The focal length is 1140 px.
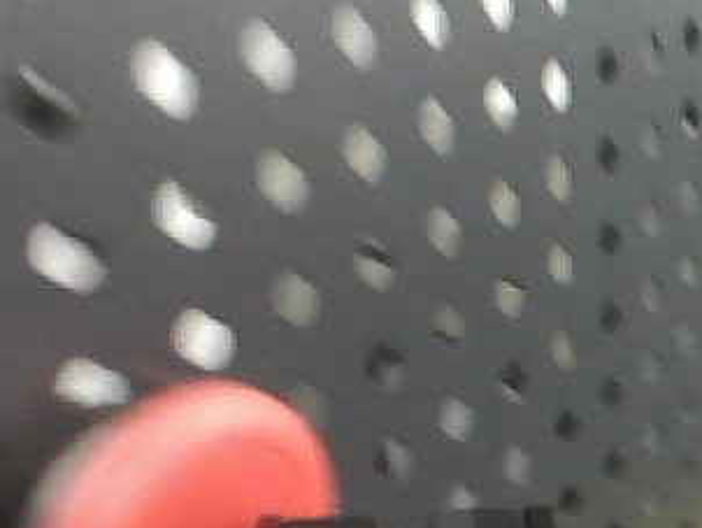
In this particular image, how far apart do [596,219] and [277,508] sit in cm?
9.5

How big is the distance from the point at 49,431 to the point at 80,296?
0.63 inches

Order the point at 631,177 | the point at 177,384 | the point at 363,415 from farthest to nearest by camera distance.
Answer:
the point at 631,177, the point at 363,415, the point at 177,384

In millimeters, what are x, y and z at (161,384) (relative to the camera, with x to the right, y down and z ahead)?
(-22, 14, 137)

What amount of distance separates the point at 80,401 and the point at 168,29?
4.3cm

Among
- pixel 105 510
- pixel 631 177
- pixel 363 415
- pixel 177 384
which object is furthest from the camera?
pixel 631 177

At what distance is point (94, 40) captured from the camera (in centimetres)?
12.2

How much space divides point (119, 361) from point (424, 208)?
52 mm

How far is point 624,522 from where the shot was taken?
0.735 feet

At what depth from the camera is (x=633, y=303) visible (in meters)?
0.216

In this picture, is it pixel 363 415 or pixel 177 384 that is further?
pixel 363 415

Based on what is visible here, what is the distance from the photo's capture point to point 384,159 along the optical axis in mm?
157

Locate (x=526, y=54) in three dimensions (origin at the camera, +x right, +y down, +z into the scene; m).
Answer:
(0.027, -0.032, 0.177)

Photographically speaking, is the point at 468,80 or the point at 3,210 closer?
the point at 3,210

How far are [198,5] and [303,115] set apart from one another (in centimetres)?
2.1

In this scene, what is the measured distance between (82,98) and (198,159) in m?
0.017

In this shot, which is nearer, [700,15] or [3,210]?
[3,210]

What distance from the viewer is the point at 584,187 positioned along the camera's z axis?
196 mm

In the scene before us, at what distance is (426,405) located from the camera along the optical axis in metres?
0.171

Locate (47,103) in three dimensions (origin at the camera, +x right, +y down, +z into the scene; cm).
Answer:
(-3.1, -1.6, 11.9)

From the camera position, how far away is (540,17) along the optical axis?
0.179m

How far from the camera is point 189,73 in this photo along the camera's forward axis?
13.1 cm

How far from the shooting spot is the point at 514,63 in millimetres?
176
